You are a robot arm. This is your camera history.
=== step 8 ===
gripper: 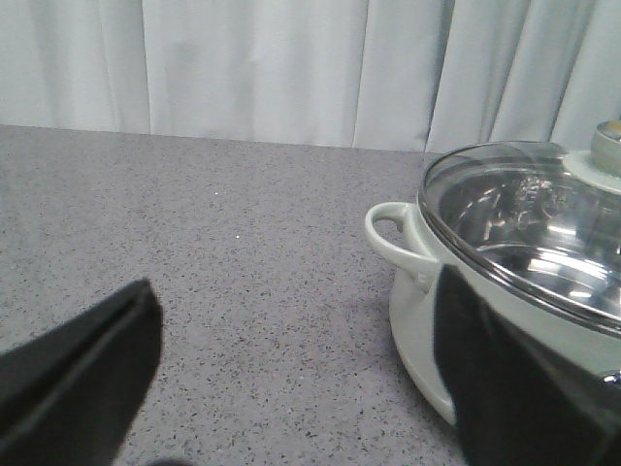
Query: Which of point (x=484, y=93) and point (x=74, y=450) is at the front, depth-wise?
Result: point (x=74, y=450)
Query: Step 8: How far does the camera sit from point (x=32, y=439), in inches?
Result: 2.6
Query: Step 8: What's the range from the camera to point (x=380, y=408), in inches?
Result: 13.3
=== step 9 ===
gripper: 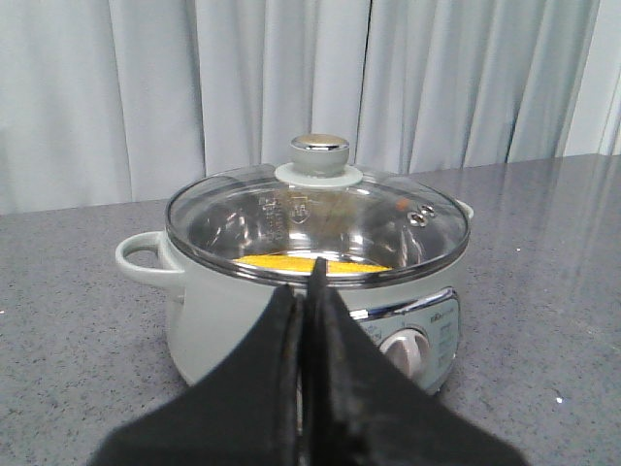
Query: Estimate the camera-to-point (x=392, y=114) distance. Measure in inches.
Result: 34.3
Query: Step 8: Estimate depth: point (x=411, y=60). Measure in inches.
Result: 26.9
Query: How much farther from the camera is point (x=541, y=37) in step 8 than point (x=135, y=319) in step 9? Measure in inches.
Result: 7.3
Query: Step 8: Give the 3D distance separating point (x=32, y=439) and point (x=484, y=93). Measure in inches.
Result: 28.7
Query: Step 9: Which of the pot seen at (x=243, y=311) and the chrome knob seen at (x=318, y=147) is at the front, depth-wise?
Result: pot
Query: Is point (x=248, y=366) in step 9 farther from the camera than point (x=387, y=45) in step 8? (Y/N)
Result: N
